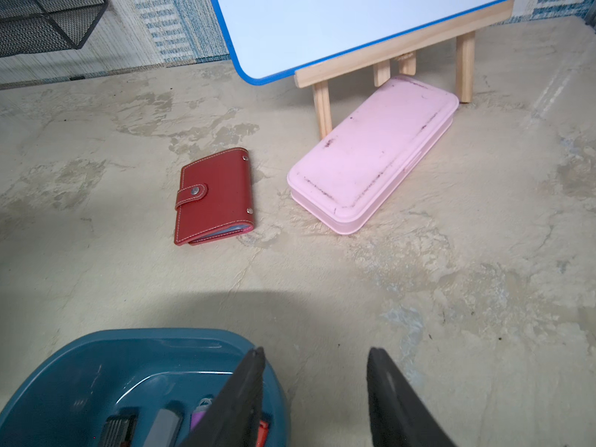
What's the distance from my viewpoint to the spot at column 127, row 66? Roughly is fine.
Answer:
~54 cm.
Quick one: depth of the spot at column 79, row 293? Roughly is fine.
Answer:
~27 cm.
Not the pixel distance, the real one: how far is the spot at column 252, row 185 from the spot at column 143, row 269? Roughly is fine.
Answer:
~14 cm.
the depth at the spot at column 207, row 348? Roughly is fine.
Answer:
~17 cm.
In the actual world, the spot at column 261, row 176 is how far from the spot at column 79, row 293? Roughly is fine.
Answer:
~21 cm.
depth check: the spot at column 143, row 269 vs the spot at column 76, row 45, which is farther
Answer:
The spot at column 76, row 45.
